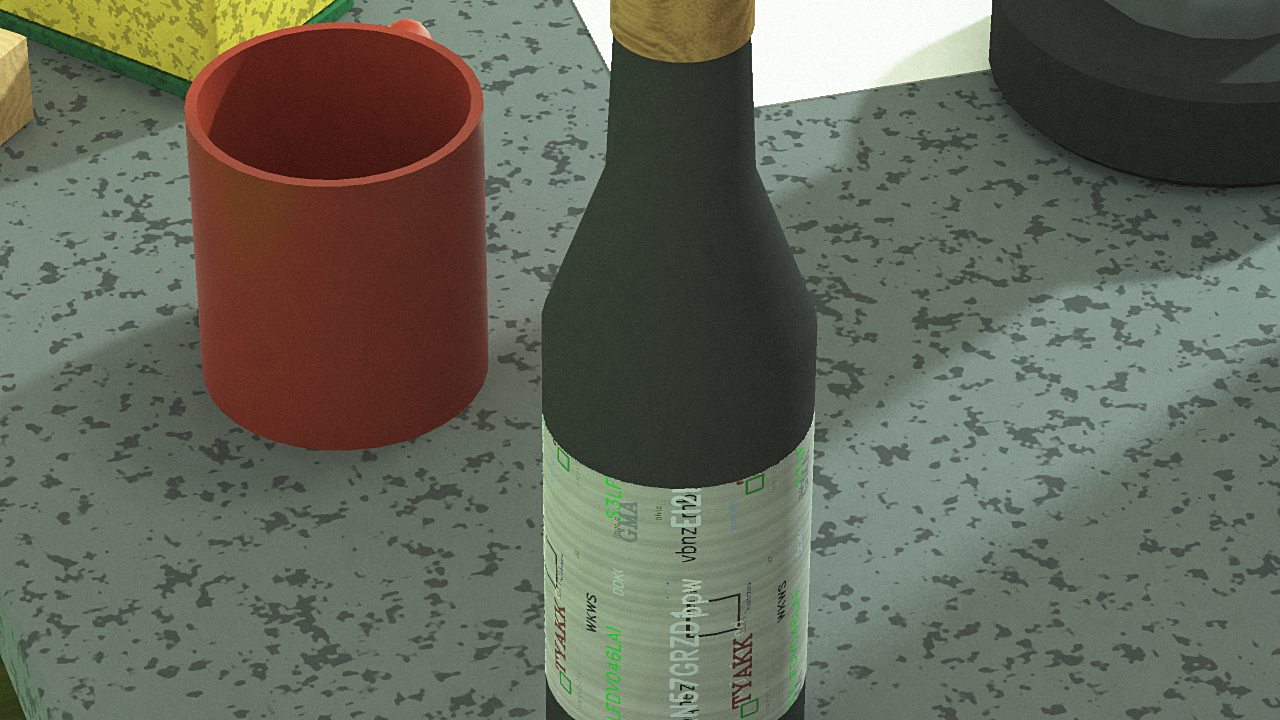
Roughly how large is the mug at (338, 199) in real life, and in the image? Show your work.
True span ~ 11.2 cm
Opposite edges: (328, 23), (353, 449)
Apparent span = sqrt((353 - 328)**2 + (449 - 23)**2) = 427 px
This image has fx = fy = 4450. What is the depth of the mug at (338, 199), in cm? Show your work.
Depth = focal length * true span / apparent span = 4450 * 11.2 / 427 = 116.7 cm
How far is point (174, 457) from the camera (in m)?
1.150
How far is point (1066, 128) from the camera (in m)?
1.254
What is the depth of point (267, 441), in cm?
115.5
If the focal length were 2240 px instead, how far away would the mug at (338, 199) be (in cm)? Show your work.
Depth = focal length * true span / apparent span = 2240 * 11.2 / 427 = 58.8 cm
